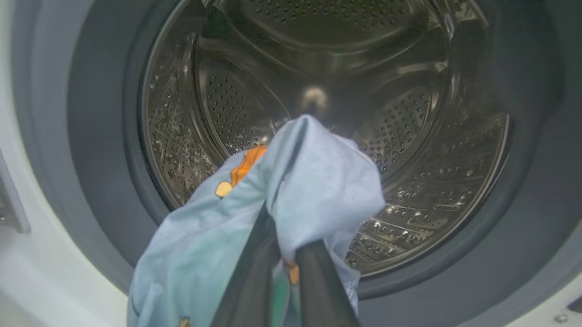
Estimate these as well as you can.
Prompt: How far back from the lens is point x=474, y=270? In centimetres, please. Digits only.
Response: 16.3

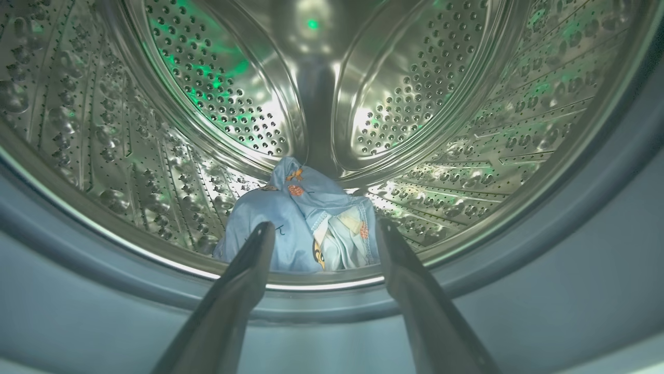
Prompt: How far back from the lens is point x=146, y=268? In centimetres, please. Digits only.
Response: 15.2

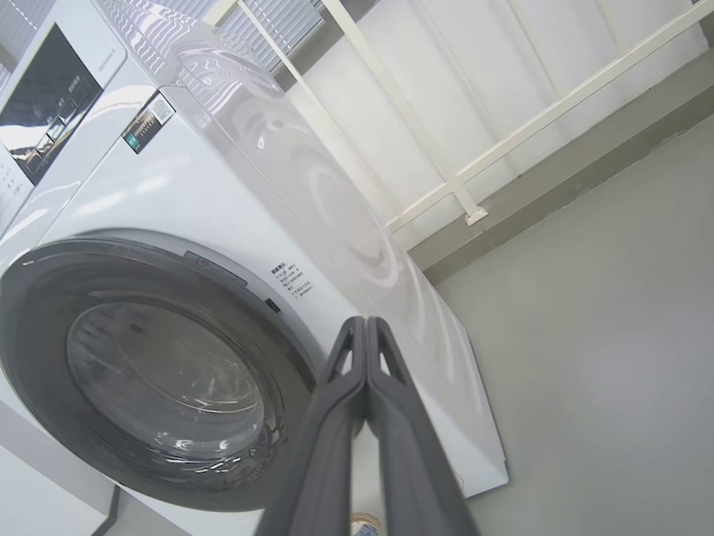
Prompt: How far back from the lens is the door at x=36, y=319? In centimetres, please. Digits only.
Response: 44.7

